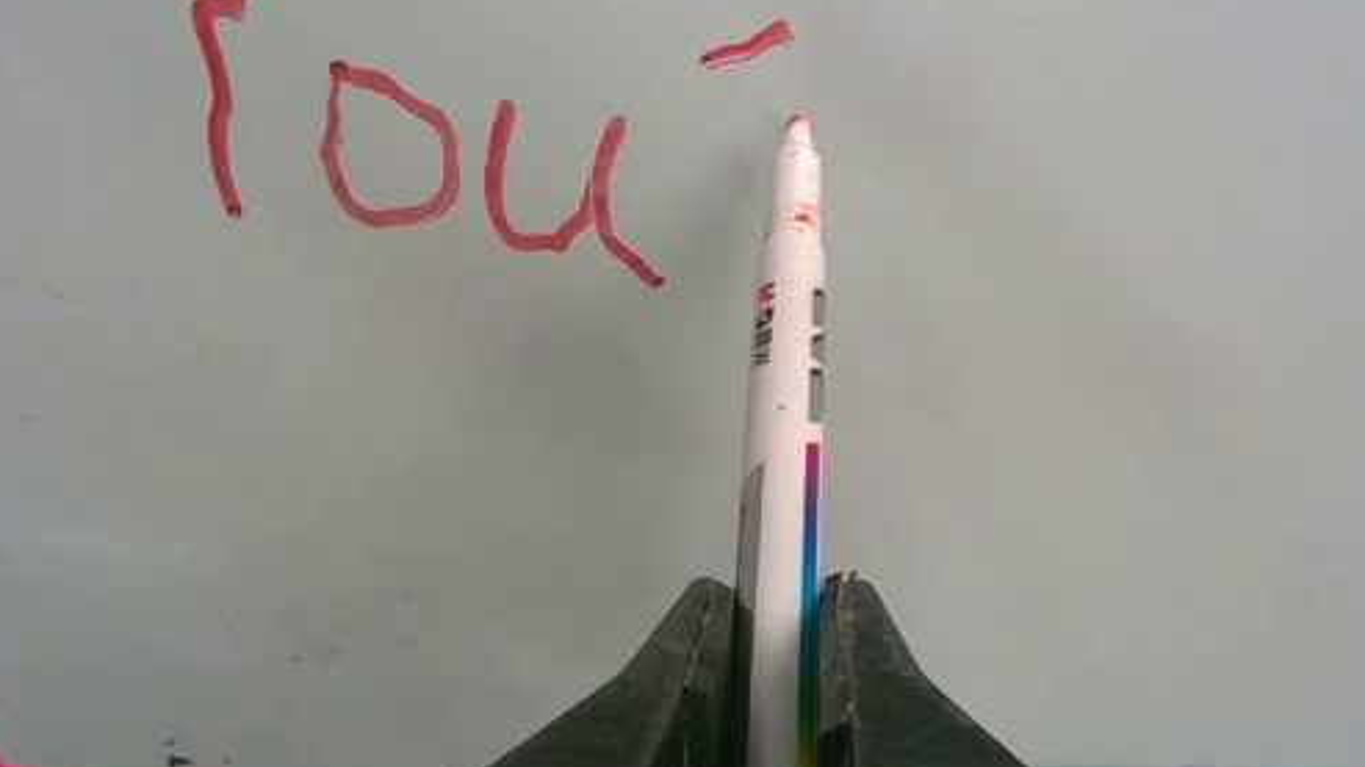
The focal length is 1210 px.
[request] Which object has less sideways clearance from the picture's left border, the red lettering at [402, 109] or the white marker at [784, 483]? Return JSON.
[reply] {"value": "the red lettering"}
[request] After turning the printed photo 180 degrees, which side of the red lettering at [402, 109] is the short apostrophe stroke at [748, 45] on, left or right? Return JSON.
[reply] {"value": "left"}
